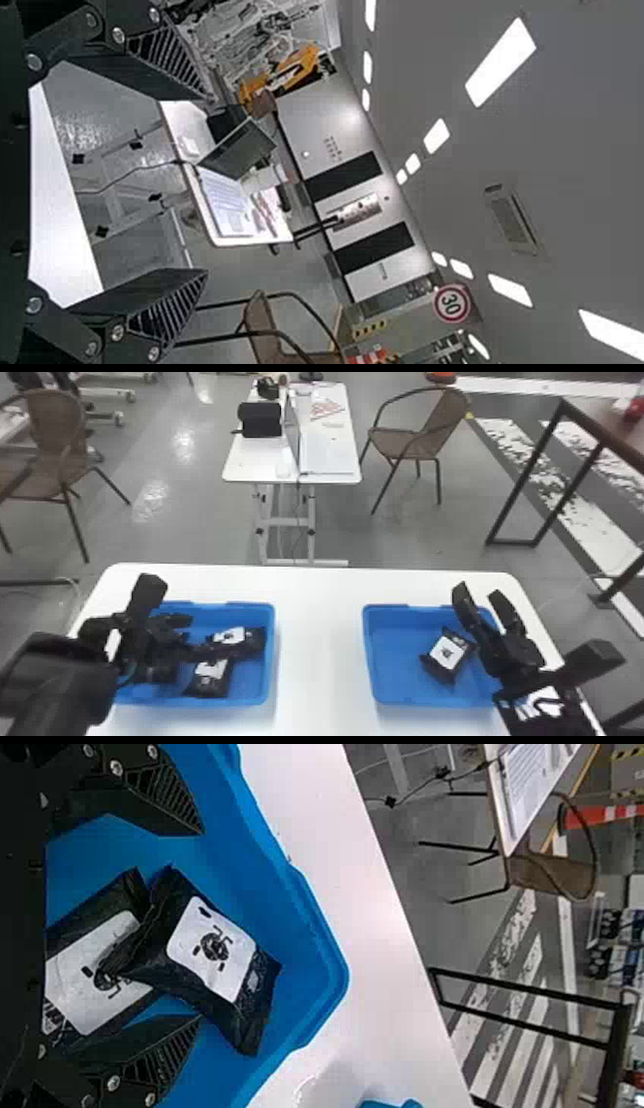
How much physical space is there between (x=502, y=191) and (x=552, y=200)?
28.27 inches

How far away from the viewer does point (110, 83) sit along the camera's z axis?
239.2 cm

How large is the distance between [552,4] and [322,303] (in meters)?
5.414

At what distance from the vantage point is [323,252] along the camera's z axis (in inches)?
352.20

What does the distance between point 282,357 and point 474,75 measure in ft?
9.533

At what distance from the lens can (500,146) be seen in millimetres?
3602

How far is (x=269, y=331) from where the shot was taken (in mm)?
1649

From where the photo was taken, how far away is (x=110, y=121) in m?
2.207

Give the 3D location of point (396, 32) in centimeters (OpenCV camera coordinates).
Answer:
(106.2, -213.8, 507.9)

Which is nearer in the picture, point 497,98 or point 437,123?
point 497,98

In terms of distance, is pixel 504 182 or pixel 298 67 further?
pixel 298 67

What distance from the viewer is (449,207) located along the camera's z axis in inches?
245.03

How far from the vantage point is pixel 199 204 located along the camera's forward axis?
106.7 cm

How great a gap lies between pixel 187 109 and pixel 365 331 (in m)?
7.279

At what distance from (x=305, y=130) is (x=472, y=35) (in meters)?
5.962

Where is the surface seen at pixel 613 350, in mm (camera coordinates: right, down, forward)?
(2588, 1495, 3100)

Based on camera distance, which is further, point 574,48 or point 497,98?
point 497,98

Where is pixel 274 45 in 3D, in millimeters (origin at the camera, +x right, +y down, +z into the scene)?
(-642, -1836, 4836)

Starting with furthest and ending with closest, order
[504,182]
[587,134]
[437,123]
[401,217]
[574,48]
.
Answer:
[401,217]
[437,123]
[504,182]
[587,134]
[574,48]

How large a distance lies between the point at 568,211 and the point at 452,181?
8.528 ft

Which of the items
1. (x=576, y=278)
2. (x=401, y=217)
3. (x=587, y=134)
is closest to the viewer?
(x=587, y=134)

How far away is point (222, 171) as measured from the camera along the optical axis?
4.312 ft

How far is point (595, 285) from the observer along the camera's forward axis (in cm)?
297.8
